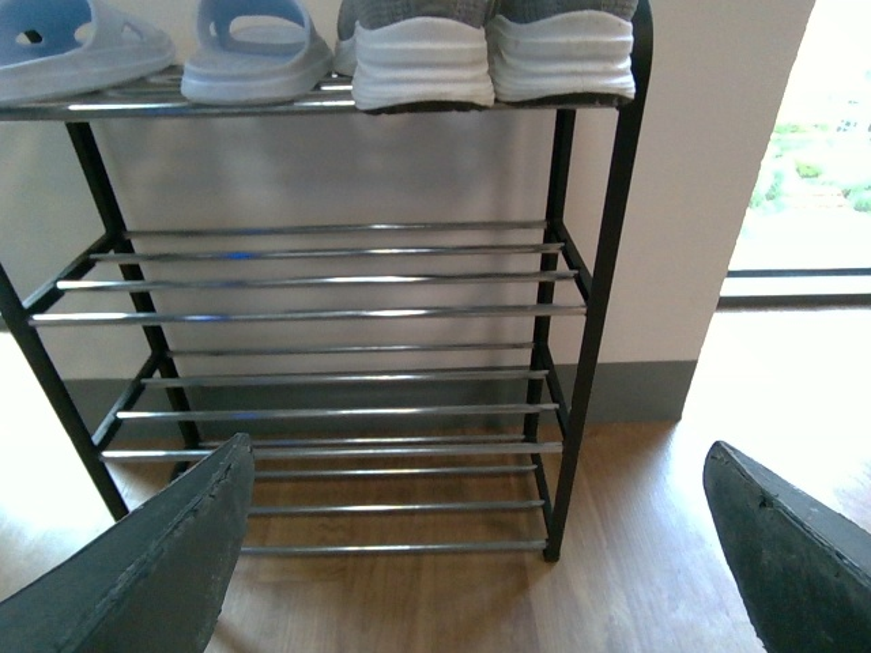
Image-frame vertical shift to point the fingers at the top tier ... up
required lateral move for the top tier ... left
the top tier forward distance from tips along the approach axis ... 323 millimetres
